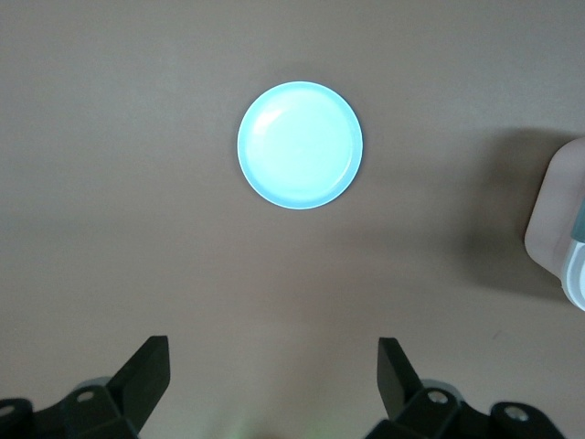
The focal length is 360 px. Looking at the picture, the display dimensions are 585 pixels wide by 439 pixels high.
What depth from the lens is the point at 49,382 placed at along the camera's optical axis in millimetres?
676

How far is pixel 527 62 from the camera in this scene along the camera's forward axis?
494 millimetres

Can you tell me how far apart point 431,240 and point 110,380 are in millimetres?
529

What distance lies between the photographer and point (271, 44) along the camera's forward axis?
19.96 inches

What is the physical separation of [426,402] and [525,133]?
54.4cm

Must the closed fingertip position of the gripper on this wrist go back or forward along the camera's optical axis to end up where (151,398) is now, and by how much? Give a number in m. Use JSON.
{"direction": "back", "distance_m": 0.030}

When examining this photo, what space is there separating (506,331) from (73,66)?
32.03 inches

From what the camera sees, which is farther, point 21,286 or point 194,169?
point 21,286

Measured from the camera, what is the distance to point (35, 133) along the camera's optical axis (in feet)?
1.833

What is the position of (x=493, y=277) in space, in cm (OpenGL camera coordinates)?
(32.3, -8.8, -57.4)

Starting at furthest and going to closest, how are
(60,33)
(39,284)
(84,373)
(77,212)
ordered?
(84,373)
(39,284)
(77,212)
(60,33)

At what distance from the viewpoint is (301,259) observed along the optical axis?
0.585 metres

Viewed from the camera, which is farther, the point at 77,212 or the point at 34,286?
the point at 34,286

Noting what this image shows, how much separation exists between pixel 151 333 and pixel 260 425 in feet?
0.892

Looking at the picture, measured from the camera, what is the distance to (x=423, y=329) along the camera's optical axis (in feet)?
1.981

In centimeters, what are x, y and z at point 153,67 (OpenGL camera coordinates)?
(-21.2, 23.2, -52.3)

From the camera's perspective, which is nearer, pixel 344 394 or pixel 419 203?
pixel 419 203

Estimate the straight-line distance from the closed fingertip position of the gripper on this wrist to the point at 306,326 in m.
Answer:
0.466

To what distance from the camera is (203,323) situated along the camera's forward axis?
62.5 cm

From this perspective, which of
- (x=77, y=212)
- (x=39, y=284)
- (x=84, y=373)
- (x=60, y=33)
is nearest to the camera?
(x=60, y=33)

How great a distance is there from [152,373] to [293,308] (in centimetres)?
48.5

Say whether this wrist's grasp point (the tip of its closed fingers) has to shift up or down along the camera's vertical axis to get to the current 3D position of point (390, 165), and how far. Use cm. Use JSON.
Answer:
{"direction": "up", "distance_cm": 15.0}

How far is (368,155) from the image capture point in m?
0.537

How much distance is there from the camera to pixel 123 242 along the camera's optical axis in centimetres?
59.6

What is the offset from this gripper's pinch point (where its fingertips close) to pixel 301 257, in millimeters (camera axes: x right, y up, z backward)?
(20, 6, -420)

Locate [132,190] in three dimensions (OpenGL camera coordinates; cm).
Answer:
(-26.3, 5.3, -57.2)

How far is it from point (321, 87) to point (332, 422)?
0.590m
